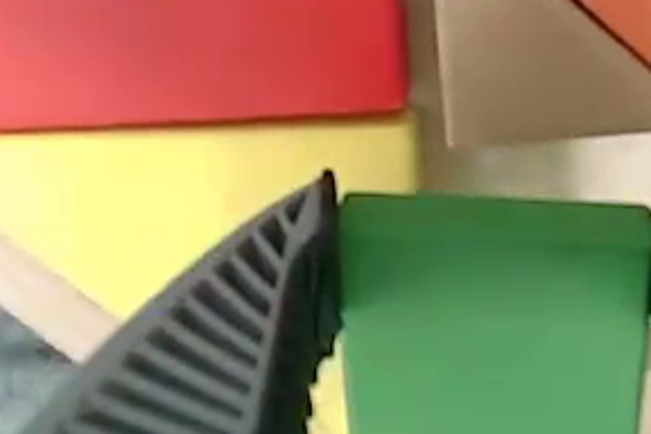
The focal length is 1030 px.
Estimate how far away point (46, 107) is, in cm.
12.0
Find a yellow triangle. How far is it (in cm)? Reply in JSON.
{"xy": [116, 206], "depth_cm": 12.6}
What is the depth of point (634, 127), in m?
0.120
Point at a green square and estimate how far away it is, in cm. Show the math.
Pixel: (491, 308)
Edges: (343, 327), (646, 344)
Size in pixels = sqrt((646 - 343)^2 + (344 - 327)^2) = 303 px
Physical size: about 3.3 cm
Distance from the camera = focal length * physical size / size in pixels = 1030 * 3.3 / 303 = 11.2 cm
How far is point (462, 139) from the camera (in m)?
0.121
